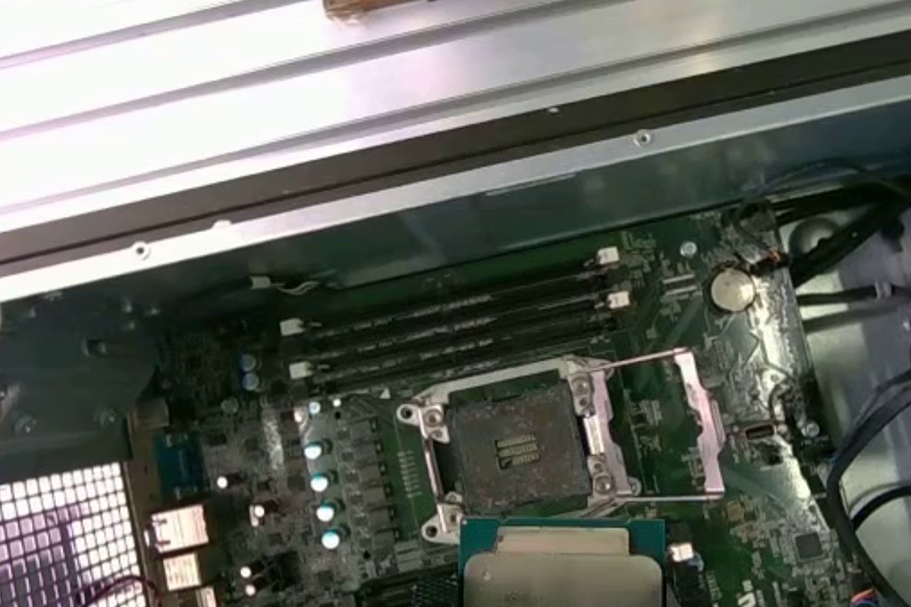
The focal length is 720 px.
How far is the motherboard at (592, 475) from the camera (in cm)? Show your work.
True size ≈ 28.3 cm
Opposite edges: (209, 540), (822, 437)
Apparent size = √((822 - 209)² + (540 - 437)²) = 622 px
Depth = focal length × true size / apparent size = 720 × 28.3 / 622 = 32.8 cm
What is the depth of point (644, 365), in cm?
33.3
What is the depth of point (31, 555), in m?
0.237
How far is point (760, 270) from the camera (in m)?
0.333
